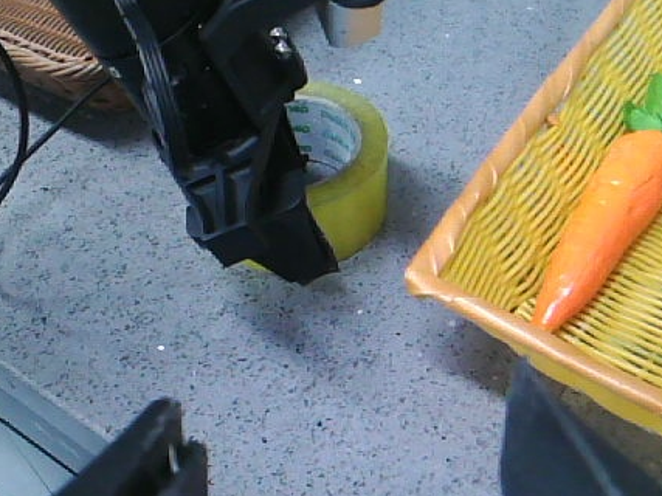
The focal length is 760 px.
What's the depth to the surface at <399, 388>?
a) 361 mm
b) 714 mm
a
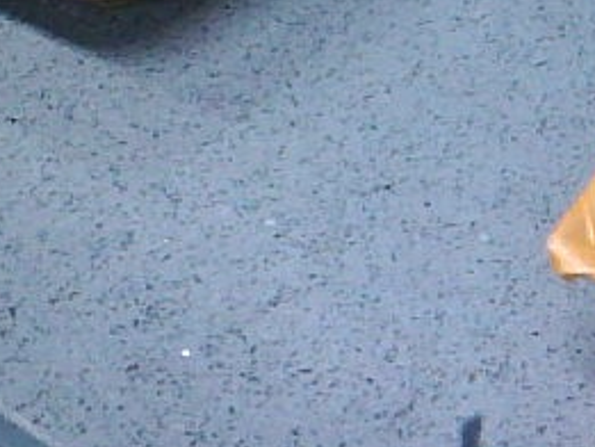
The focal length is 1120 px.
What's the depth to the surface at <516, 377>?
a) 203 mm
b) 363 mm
b
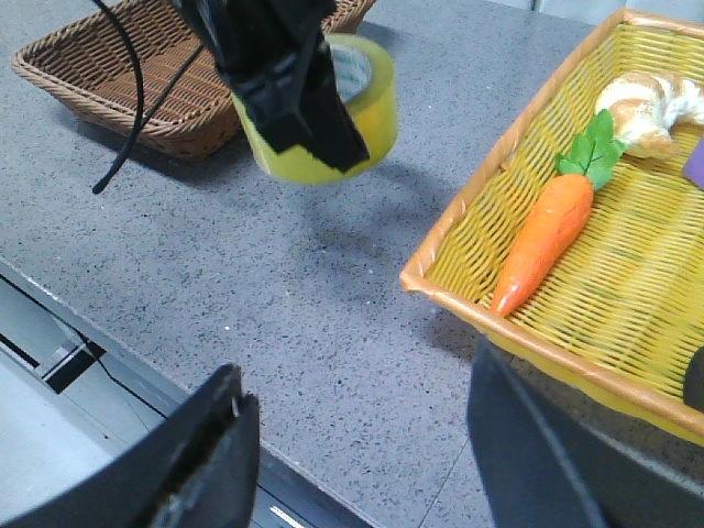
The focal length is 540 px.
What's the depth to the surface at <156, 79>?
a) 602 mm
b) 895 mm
a
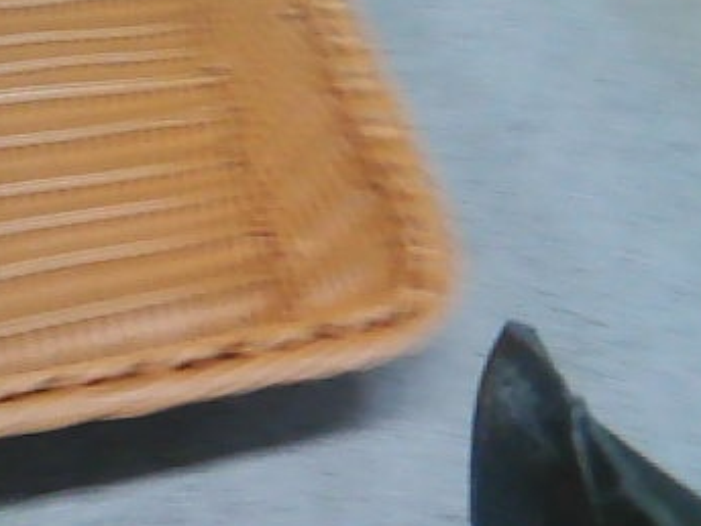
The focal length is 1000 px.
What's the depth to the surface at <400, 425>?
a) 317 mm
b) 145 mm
a
